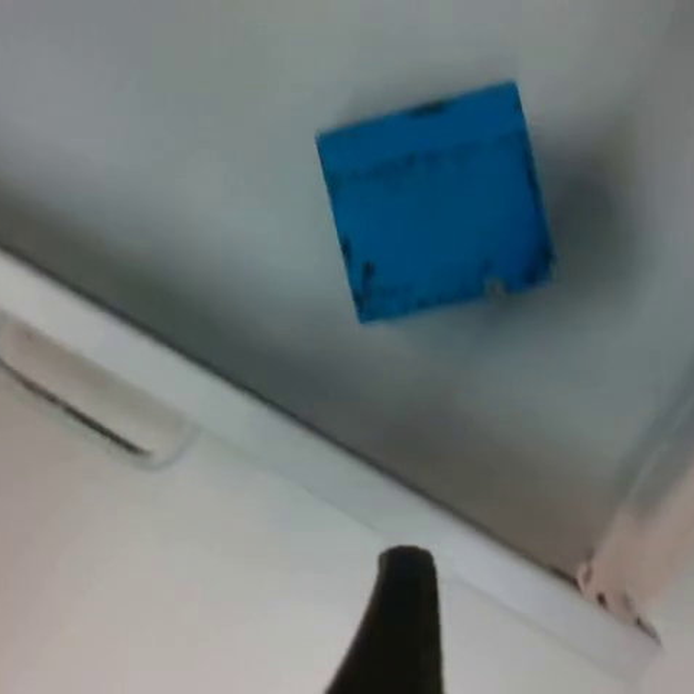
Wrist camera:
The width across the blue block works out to 51 millimeters.
